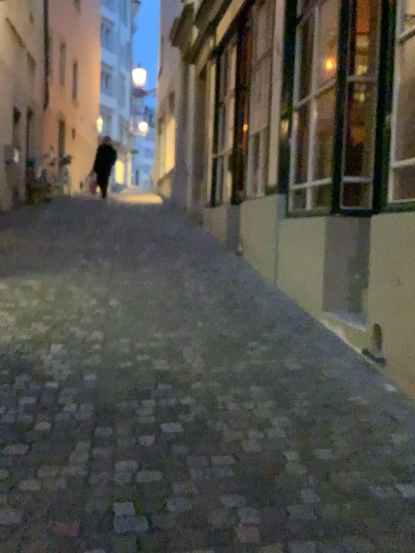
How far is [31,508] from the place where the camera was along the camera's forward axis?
2243 mm

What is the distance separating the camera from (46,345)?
3828mm

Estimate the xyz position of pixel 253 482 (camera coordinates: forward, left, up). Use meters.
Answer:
(2.46, -0.17, -0.78)

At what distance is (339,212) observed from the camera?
492 centimetres

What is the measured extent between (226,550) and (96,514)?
47 centimetres

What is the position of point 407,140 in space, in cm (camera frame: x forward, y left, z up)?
(363, -115, 78)

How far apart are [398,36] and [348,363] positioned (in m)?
1.94

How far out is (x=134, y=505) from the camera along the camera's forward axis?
7.46 ft

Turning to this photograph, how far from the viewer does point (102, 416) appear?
296 centimetres

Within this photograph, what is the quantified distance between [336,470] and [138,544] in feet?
2.87

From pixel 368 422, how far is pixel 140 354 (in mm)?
1403

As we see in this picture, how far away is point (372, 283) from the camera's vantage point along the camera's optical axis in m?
3.84

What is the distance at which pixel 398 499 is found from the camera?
238 cm

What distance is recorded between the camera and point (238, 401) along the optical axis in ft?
10.4

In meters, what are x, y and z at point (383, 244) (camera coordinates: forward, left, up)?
(3.70, -1.02, 0.19)

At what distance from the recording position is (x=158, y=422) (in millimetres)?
2941
